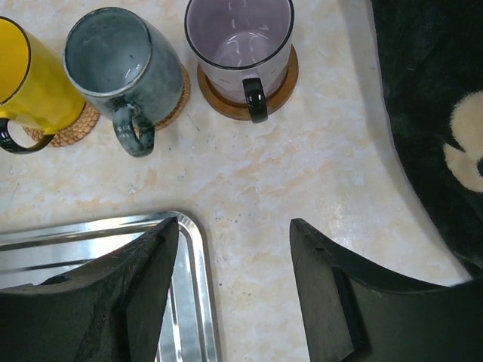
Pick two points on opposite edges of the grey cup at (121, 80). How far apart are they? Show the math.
Real size ≈ 8.7 cm
Edges: (92, 104), (168, 43)
Size in the image = sqrt((168 - 92)^2 + (104 - 43)^2) = 97 px
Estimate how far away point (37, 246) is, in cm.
33.2
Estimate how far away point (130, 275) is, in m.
0.08
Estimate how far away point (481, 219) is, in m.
0.23
